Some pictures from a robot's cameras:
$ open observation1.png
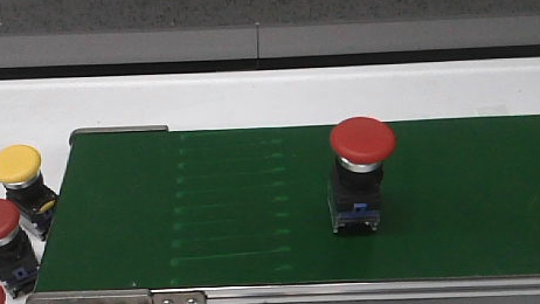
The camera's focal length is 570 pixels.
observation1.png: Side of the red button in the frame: right.
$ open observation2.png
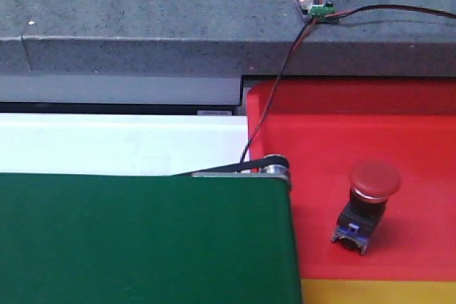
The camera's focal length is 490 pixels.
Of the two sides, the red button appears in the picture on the right.
